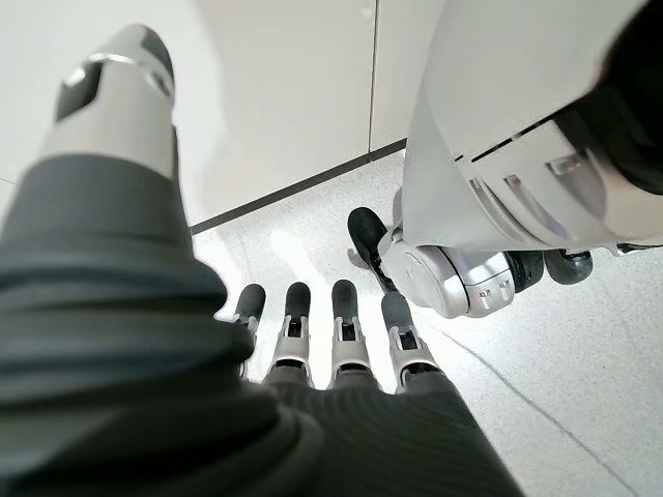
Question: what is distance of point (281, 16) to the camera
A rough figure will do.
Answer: Measured from the camera, point (281, 16) is 28 cm away.

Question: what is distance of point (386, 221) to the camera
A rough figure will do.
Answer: Measured from the camera, point (386, 221) is 56 cm away.

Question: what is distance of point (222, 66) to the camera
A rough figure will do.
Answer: Measured from the camera, point (222, 66) is 30 cm away.

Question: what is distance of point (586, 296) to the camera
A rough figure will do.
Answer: Measured from the camera, point (586, 296) is 50 cm away.

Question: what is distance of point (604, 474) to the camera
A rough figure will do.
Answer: Measured from the camera, point (604, 474) is 46 cm away.

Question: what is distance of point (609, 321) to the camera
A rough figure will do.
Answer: Measured from the camera, point (609, 321) is 49 cm away.

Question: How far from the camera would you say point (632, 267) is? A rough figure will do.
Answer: Point (632, 267) lies at roughly 50 cm from the camera.

